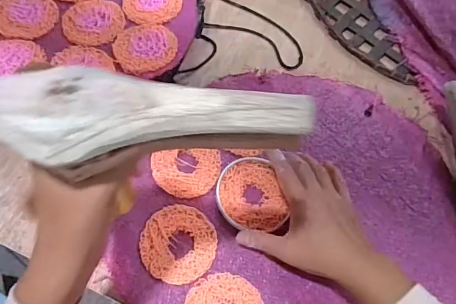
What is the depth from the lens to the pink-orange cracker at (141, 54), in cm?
50.3
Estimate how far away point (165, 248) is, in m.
0.422
